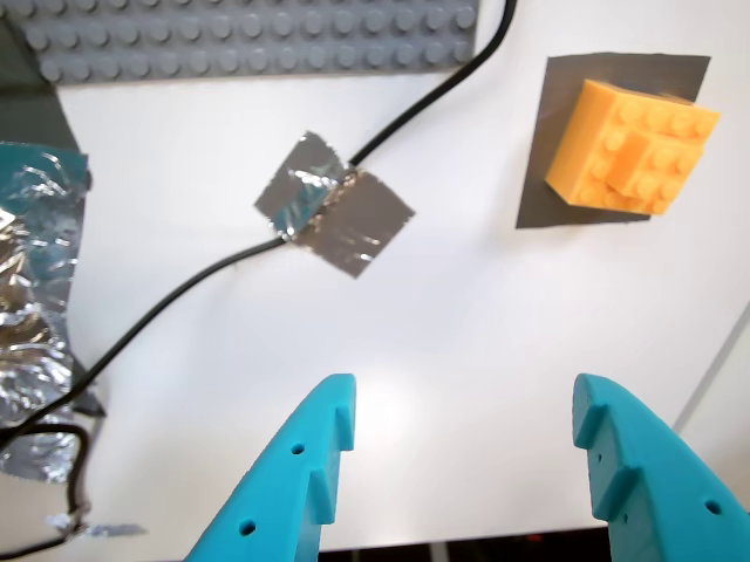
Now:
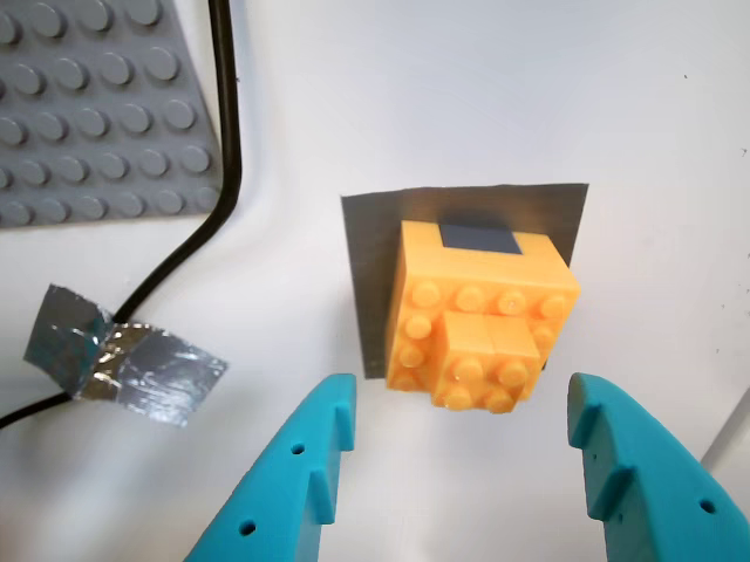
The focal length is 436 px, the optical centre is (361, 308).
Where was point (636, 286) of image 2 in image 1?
[727, 144]
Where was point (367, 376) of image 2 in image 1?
[517, 226]
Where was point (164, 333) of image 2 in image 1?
[378, 180]
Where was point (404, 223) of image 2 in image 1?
[587, 80]
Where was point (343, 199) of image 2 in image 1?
[549, 59]
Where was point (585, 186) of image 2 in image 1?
[708, 58]
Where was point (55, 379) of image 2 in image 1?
[274, 225]
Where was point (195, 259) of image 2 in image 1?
[422, 111]
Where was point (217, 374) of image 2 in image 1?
[404, 222]
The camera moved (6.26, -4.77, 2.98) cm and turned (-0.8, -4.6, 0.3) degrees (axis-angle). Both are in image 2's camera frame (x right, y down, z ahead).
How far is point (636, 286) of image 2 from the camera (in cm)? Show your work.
In image 1: (727, 144)
Lens distortion: small
Corrected for the turn = (727, 144) rotated by (0.8, 4.6, -0.3) degrees = (793, 122)
Parallax in y = 122 - 286 = -164 px
Pixels from centre = 122 - 308 = -186 px
Depth = (focal length * move down - pixels from centre * move ahead) / parallax = (436 * (-4.77) - (-186) * 2.98) / (-164) = (-2079.72 - (-554.28)) / (-164) = -1525.44 / (-164) = 9.3 cm
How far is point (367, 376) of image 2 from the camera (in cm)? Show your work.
In image 1: (517, 226)
Lens distortion: small
Corrected for the turn = (517, 226) rotated by (0.8, 4.6, -0.3) degrees = (558, 216)
Parallax in x = 558 - 367 = 191 px
Pixels from centre = 558 - 361 = 197 px
Depth = (focal length * move right - pixels from centre * move ahead) / parallax = (436 * 6.26 - 197 * 2.98) / 191 = (2729.36 - 587.06) / 191 = 2142.3 / 191 = 11.2 cm
